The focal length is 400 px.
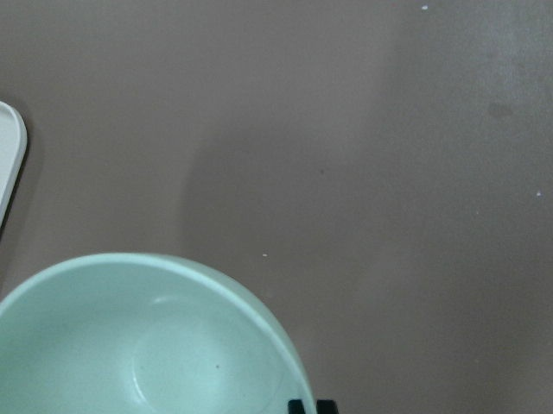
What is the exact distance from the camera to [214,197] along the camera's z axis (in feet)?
0.98

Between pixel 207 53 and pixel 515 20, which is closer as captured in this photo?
pixel 515 20

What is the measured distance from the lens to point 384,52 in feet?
0.87

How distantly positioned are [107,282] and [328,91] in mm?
184

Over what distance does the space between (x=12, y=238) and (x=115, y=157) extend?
0.13 meters

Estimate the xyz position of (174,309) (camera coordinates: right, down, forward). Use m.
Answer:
(-0.052, 0.053, 0.204)

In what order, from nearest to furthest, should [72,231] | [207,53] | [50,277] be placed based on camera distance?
1. [50,277]
2. [207,53]
3. [72,231]

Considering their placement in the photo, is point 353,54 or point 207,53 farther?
point 207,53

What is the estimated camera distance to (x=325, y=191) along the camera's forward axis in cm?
27.1

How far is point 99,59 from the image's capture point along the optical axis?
0.34 m

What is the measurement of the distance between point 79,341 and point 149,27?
0.25 m

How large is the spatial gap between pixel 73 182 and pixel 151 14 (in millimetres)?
156

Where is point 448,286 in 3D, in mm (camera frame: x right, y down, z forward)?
(104, 50, 244)

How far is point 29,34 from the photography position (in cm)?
37.0

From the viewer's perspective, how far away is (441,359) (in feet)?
0.80

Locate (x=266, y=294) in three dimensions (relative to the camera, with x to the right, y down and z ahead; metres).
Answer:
(-0.008, 0.063, 0.281)

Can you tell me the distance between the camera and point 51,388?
194 mm

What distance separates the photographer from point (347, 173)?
26.7 cm

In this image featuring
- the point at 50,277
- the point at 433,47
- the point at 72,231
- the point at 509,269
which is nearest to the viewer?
the point at 50,277

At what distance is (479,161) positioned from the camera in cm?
24.2

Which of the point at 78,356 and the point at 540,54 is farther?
the point at 540,54

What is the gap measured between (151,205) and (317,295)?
14.8cm

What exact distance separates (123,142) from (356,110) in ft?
0.62
